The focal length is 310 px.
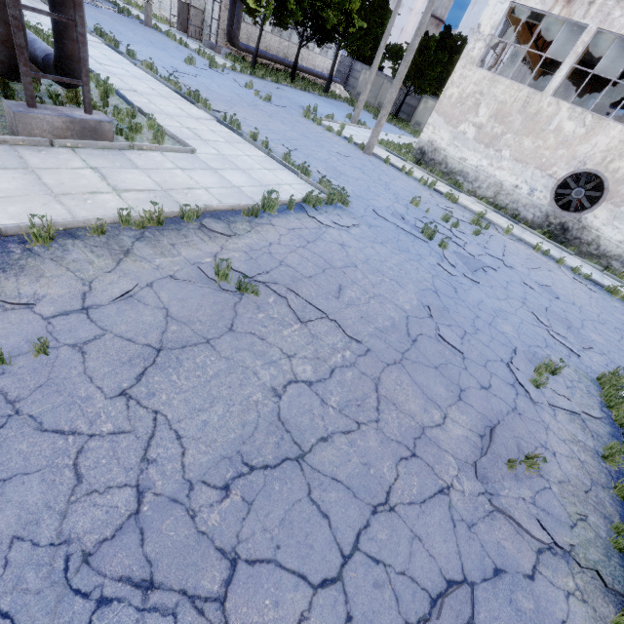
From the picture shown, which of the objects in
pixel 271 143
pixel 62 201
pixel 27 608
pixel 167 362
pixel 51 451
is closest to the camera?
pixel 27 608

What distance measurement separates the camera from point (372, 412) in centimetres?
432

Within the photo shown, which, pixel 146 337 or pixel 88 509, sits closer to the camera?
pixel 88 509

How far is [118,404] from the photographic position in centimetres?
328

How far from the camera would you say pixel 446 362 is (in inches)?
226

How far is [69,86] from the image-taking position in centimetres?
705

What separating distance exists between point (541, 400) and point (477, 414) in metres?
1.90

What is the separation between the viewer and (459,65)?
55.8 feet

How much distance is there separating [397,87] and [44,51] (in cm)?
1405

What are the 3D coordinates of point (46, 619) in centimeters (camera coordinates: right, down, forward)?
(-180, 208, 211)

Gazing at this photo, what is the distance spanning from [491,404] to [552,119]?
1738cm

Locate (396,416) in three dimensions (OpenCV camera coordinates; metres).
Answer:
(1.19, 1.48, 4.41)

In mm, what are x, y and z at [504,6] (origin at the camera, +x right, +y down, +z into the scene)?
(9369, -14871, 15180)

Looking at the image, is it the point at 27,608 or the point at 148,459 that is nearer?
the point at 27,608

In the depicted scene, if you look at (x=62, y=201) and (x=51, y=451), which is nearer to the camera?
(x=51, y=451)

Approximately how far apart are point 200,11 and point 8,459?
3850cm

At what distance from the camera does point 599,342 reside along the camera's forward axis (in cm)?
888

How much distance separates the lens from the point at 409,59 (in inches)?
574

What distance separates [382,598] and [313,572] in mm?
680

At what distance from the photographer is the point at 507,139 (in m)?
16.7

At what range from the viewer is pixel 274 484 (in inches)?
127

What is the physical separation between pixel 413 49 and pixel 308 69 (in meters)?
26.0

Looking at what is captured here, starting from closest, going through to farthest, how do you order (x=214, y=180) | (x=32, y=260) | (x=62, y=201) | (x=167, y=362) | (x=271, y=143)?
(x=167, y=362) → (x=32, y=260) → (x=62, y=201) → (x=214, y=180) → (x=271, y=143)
